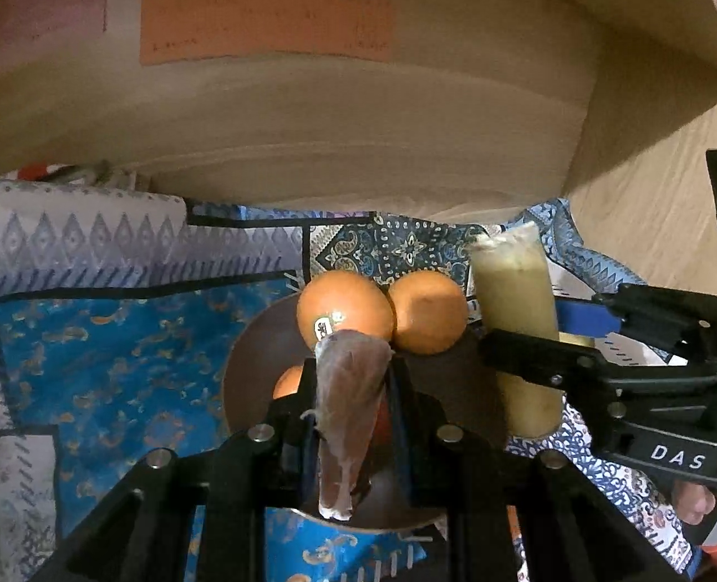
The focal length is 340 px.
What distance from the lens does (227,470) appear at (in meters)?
0.063

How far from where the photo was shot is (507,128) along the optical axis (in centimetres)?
33.2

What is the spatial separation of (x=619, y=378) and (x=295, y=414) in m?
0.104

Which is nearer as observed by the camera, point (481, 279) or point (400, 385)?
point (400, 385)

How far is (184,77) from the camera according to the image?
195 millimetres

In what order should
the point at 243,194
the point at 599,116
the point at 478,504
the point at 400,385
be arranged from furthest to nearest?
the point at 599,116, the point at 243,194, the point at 400,385, the point at 478,504

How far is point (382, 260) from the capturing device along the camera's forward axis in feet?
1.161

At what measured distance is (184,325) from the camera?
217 millimetres

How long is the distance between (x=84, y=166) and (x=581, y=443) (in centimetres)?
44.5

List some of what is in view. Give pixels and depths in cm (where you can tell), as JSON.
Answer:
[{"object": "brown plate", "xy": [257, 362], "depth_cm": 22.1}, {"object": "brown curved fruit slice", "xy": [346, 412]}]

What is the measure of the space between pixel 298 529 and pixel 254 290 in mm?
192

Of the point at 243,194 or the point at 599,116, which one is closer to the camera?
the point at 243,194

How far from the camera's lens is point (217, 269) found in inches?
9.63

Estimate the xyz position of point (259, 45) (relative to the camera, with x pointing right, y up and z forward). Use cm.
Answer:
(-7.5, 18.5, 20.1)

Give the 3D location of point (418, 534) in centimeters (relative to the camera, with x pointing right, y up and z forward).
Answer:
(3.4, -13.9, 15.7)

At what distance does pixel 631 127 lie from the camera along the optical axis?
28.9cm

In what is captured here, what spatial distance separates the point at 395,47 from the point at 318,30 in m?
0.070

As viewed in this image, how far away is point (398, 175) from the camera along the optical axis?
32.7cm
